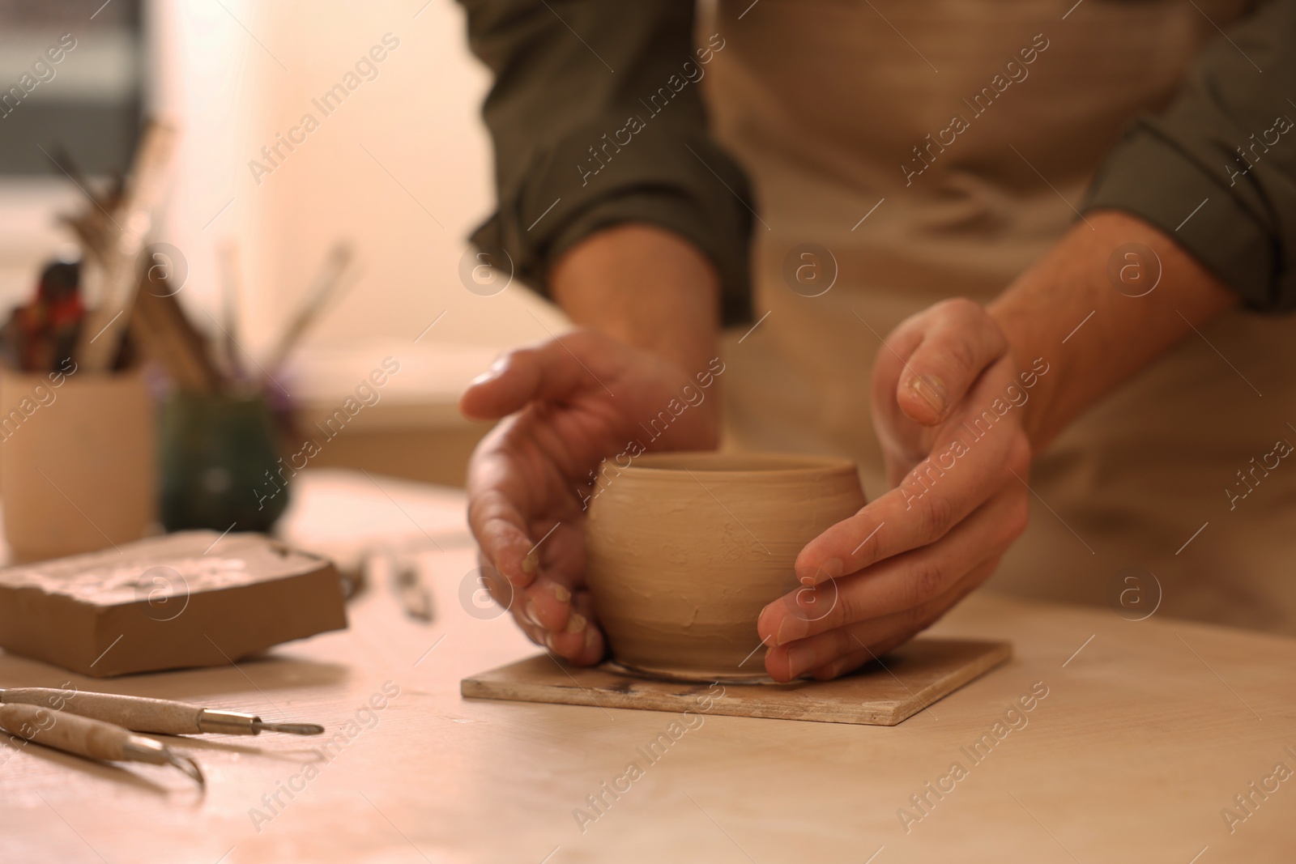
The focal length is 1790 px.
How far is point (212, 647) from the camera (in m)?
0.762
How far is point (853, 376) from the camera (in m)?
1.162
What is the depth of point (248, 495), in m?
1.104
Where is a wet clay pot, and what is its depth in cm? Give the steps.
Location: (705, 552)
Endpoints: (607, 632), (842, 459)
Apparent size = sqrt((842 - 607)**2 + (632 - 459)**2) = 292 px
Physical size ~ 11.9 cm
Distance from the camera = focal length * physical size / apparent size = 1790 * 11.9 / 292 = 72.9 cm
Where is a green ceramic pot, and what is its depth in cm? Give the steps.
Location: (219, 464)
Endpoints: (198, 395), (241, 530)
Apparent size = sqrt((241 - 198)**2 + (530 - 395)**2) = 142 px
Physical size ~ 8.8 cm
Distance from the camera = focal length * physical size / apparent size = 1790 * 8.8 / 142 = 110.9 cm
